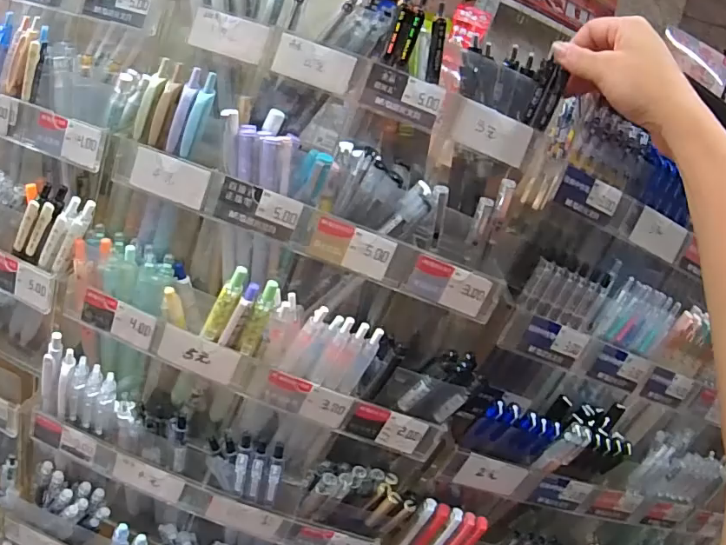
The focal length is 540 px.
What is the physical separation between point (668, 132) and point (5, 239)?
451 mm

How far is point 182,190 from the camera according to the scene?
33.6 centimetres

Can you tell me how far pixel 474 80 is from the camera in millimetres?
357

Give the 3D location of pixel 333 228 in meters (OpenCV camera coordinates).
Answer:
(-0.019, -0.028, 0.346)

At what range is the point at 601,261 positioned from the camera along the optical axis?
41.0cm

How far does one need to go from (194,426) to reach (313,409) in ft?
0.36

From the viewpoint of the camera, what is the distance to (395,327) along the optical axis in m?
0.39

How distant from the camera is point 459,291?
0.36 meters

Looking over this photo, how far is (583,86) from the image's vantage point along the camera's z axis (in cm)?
37.2

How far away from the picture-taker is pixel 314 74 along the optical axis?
13.59 inches

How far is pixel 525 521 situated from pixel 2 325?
484 millimetres

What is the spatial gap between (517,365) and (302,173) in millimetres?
218

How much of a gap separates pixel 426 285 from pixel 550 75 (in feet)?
0.56

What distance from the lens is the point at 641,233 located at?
1.286 feet

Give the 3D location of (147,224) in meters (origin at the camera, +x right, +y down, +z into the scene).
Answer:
(-0.154, -0.033, 0.362)

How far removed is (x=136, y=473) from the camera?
1.151ft

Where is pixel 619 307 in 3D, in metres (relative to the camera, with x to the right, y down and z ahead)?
(0.198, 0.030, 0.376)

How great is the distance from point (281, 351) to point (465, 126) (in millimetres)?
199

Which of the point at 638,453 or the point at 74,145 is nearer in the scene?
the point at 74,145
